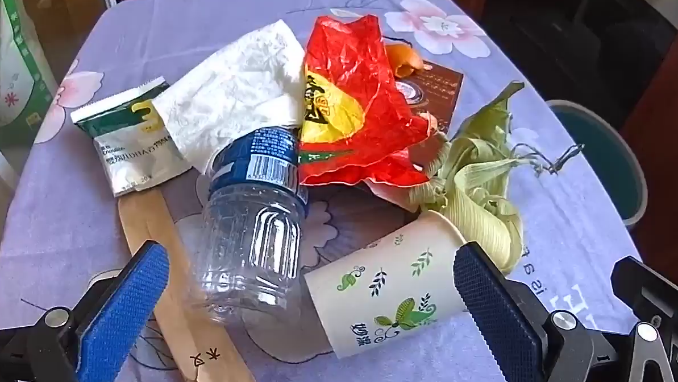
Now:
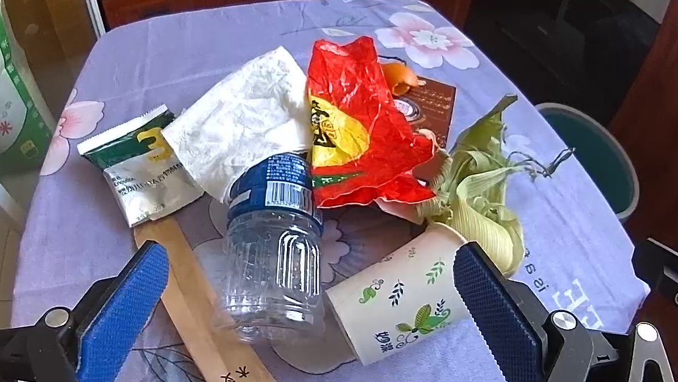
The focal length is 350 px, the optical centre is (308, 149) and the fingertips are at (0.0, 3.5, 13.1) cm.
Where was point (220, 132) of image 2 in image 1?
[211, 103]
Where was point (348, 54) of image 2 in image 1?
[351, 32]
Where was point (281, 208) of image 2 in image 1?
[263, 182]
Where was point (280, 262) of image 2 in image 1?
[255, 239]
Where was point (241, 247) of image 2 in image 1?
[217, 221]
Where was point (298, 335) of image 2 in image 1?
[272, 320]
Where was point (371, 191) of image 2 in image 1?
[359, 170]
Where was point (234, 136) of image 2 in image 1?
[225, 108]
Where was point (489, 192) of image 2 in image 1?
[490, 184]
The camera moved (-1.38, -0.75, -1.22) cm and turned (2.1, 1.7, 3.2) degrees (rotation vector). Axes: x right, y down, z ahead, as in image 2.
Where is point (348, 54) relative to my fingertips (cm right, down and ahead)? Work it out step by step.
Match in image 1: (351, 32)
Lens distortion: small
With the camera's turn undone = (351, 32) rotated by (-2.1, -1.7, -3.2) degrees = (334, 45)
Shift in x = 334 - 348 = -14 px
Pixels from centre = 334 - 308 = 26 px
Depth = (focal length * move right - pixels from centre * move ahead) / shift = (350 * (-1.38) - 26 * (-1.22)) / (-14) = (-483 - (-31.72)) / (-14) = -451.28 / (-14) = 32.2 cm
Right of the camera ≈ 3.8 cm
Down from the camera ≈ -8.9 cm
Offset = (right, down, depth) - fingertips = (3.8, -8.9, 32.2) - (0.0, 3.5, 13.1) = (3.8, -12.4, 19.1) cm
Between the fingers? no
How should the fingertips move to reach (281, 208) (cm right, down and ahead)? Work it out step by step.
Match in image 1: (263, 182)
Lens distortion: small
With the camera's turn undone = (263, 182) rotated by (-2.1, -1.7, -3.2) degrees = (254, 198)
Shift in x = 254 - 281 = -27 px
Pixels from centre = 254 - 308 = -54 px
Depth = (focal length * move right - pixels from centre * move ahead) / shift = (350 * (-1.38) - (-54) * (-1.22)) / (-27) = (-483 - 65.88) / (-27) = -548.88 / (-27) = 20.3 cm
Right of the camera = (x - centre x) * depth / focal length = (281 - 308) * 20.3 / 350 = -1.6 cm
Down from the camera = (y - centre y) * depth / focal length = (208 - 149) * 20.3 / 350 = 3.4 cm
Offset = (right, down, depth) - fingertips = (-1.6, 3.4, 20.3) - (0.0, 3.5, 13.1) = (-1.6, -0.1, 7.2) cm
Between the fingers? no
